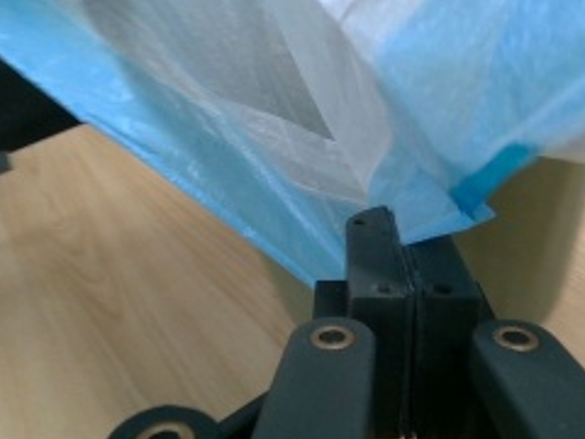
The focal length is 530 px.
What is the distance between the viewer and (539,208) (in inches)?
7.79

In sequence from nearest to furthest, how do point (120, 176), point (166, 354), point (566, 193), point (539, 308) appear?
point (566, 193) < point (539, 308) < point (166, 354) < point (120, 176)

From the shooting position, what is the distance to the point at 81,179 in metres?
0.466

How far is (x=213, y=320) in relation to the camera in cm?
29.9

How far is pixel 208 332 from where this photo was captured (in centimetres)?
29.2

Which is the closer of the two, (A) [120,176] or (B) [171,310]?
(B) [171,310]

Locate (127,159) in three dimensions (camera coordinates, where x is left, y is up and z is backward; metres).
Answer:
(0.142, 0.052, -0.478)

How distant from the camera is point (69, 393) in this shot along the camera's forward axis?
28.0cm

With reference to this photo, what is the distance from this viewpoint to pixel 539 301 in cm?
23.6

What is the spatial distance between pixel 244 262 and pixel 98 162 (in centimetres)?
22.1

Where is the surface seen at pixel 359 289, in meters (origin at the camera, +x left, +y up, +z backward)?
(-0.010, -0.010, -0.079)

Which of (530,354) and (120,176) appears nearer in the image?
(530,354)

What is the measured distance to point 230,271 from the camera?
328mm

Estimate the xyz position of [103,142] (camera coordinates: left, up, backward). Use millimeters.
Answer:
(175, 72, -517)

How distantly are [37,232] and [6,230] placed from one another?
0.101ft

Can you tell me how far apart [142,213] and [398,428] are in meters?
0.349

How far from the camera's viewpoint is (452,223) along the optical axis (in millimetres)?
97

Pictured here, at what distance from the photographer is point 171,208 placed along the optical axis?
39.9 centimetres

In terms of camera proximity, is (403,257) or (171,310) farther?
(171,310)

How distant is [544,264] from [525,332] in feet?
0.556

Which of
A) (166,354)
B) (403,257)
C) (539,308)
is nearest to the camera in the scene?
(403,257)

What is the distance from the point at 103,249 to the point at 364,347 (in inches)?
13.34
